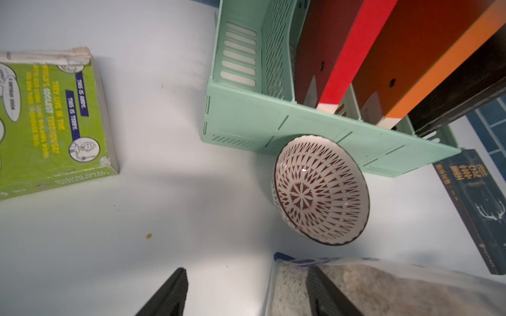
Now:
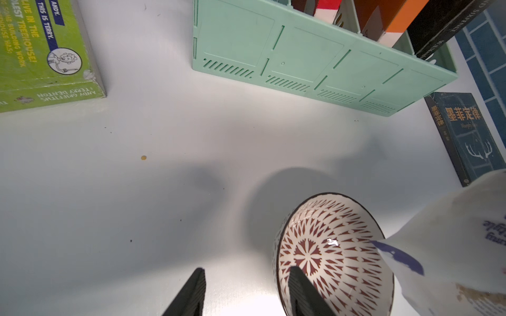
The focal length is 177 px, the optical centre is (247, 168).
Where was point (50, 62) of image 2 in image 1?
[71, 152]
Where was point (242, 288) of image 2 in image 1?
out of view
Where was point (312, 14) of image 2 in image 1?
[315, 107]
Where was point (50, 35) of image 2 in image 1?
[75, 127]
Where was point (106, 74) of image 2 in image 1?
[121, 152]
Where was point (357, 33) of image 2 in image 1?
[358, 120]
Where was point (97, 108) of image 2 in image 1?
[109, 186]
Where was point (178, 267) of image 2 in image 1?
out of view
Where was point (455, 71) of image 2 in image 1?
[456, 146]
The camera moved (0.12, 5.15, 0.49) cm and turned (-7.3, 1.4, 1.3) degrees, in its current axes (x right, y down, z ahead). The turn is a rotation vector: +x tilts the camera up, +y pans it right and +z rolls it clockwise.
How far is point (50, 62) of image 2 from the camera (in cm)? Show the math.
In image 1: (71, 152)
Lens distortion: small, but non-square pixels can throw off triangulation
Estimated depth ≈ 14.4 cm
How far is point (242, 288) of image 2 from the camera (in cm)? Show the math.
In image 1: out of view, so can't triangulate
Estimated depth ≈ 17.0 cm
